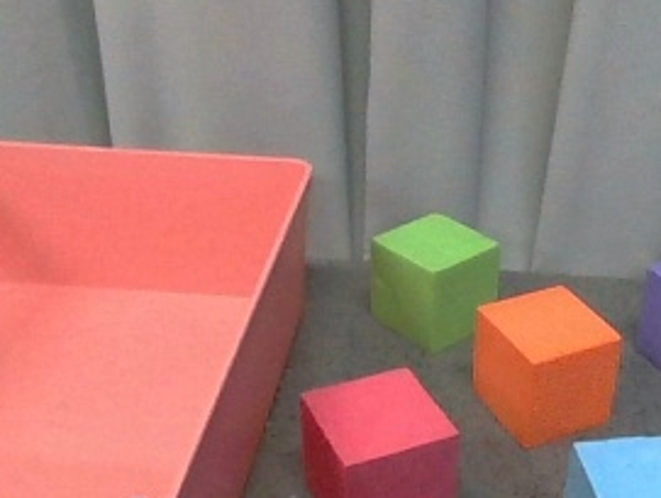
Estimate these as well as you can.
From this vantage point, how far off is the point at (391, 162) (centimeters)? It's 68.3 cm away.
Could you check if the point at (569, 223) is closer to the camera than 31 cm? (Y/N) N
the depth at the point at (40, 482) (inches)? Its depth is about 20.5 in.
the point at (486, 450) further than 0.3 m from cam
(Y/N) Y
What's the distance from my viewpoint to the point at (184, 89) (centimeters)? 69.6 cm.
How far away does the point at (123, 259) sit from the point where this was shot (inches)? Approximately 27.0 in.
